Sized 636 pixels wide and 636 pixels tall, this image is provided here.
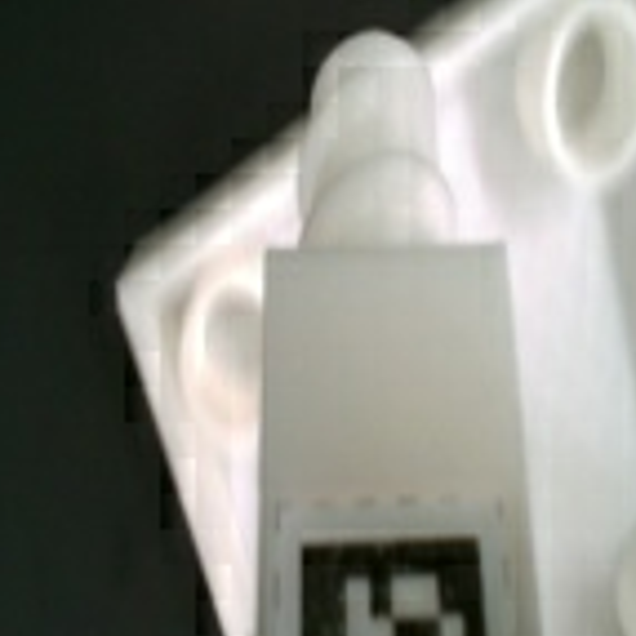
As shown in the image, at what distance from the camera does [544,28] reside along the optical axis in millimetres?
207

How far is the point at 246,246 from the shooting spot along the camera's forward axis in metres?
0.218

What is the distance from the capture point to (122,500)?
243 mm

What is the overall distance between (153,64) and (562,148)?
126 millimetres

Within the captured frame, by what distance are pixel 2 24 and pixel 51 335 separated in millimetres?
56

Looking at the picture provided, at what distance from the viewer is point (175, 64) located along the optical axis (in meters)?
0.222

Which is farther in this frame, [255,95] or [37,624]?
[37,624]

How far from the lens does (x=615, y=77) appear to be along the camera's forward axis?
211 millimetres

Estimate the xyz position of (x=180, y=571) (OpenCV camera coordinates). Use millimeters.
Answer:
(-48, 50, 248)

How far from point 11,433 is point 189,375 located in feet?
0.225

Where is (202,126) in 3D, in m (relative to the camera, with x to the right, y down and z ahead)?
(-0.037, -0.034, 0.225)

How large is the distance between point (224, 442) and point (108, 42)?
7.8 centimetres

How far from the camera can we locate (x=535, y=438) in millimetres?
244

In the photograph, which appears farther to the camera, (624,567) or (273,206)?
(624,567)

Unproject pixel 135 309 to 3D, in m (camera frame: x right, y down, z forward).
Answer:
(-0.055, -0.001, 0.214)

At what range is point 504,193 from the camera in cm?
23.0

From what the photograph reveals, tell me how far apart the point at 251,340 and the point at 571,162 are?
0.338ft

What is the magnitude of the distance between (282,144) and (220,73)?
23 millimetres

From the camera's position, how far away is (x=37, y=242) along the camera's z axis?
0.229 metres

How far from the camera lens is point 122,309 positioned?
23.2 centimetres

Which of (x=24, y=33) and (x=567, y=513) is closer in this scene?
(x=24, y=33)
